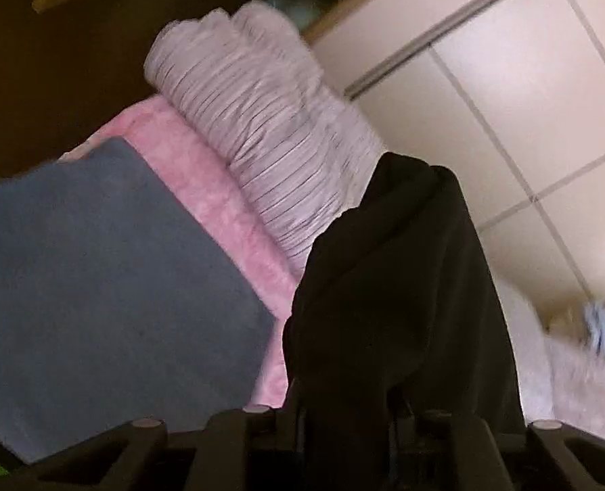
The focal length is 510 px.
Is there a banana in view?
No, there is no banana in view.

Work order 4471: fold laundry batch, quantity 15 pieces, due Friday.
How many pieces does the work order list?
The work order lists 15 pieces.

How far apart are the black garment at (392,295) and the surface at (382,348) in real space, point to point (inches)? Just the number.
0.6

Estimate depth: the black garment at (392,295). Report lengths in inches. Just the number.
4.9

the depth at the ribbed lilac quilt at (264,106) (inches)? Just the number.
32.8

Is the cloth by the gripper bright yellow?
No, the cloth by the gripper is black.

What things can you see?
I can see a black cloth, a flat grey-blue item, pink fabric, a striped pale lilac bundle, a pale panelled surface with grid lines, and the gripper's dark jaws.

